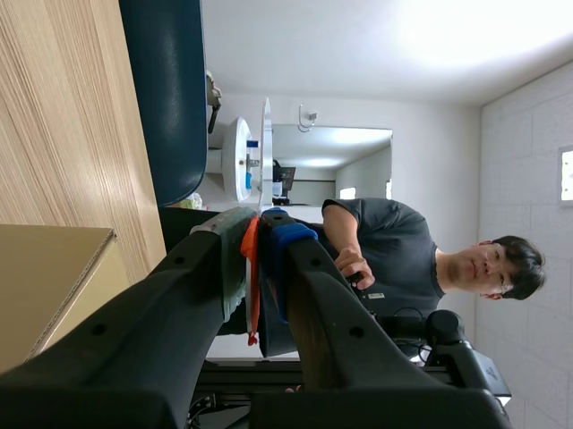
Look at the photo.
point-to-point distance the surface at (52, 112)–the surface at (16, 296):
0.2 m
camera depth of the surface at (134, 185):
0.5 m
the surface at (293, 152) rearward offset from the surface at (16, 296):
2.8 m
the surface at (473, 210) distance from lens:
2.7 m
